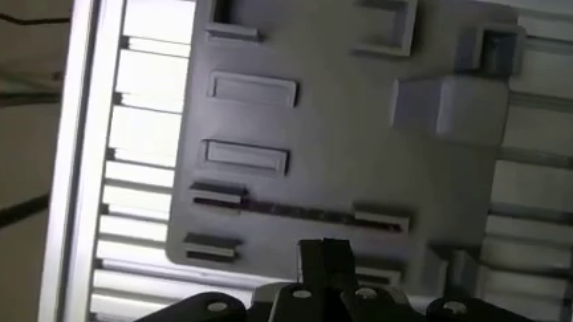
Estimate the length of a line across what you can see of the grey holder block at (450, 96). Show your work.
Actual span ≈ 2.7 cm
Edges: (446, 137), (453, 74)
Span in pixels = √((453 − 446)² + (137 − 74)²) = 63 px
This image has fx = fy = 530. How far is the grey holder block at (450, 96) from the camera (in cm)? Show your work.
Depth = focal length × actual span ÷ span in pixels = 530 × 2.7 ÷ 63 = 22.7 cm
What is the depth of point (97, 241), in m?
0.37
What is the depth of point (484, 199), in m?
0.36
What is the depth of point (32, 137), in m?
1.16
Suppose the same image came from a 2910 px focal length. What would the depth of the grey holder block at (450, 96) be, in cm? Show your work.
Depth = focal length × actual span ÷ span in pixels = 2910 × 2.7 ÷ 63 = 124.7 cm
